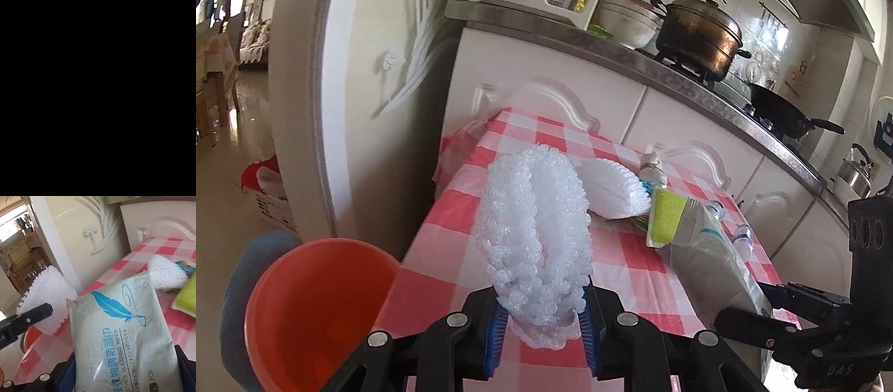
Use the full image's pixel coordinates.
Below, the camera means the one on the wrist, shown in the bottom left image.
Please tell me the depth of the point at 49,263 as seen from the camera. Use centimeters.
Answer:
approximately 264.5 cm
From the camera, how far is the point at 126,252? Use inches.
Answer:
approximately 29.7 in
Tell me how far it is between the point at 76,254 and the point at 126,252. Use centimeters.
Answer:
approximately 30.4 cm
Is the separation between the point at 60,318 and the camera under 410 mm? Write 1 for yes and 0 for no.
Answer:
1
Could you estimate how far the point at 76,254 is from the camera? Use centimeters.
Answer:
approximately 57.7 cm
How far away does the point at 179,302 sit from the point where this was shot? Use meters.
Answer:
approximately 0.176 m
